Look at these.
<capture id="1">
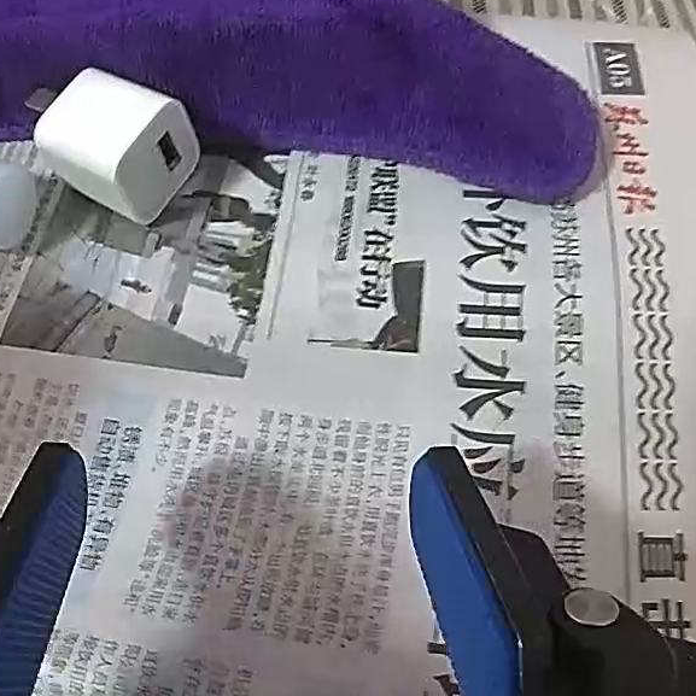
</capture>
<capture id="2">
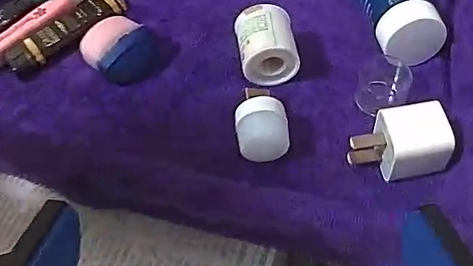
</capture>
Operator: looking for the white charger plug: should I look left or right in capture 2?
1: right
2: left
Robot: 1
